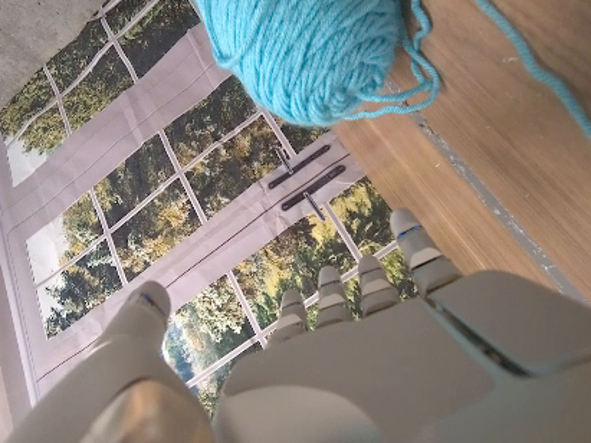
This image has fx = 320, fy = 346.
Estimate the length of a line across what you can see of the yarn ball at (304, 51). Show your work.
Physical span: about 11.7 cm
Edge pixels: (213, 51), (394, 51)
Span in the image = 394 - 213 = 181 px
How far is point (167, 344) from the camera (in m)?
0.576
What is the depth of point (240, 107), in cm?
63.3
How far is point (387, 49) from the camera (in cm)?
18.6
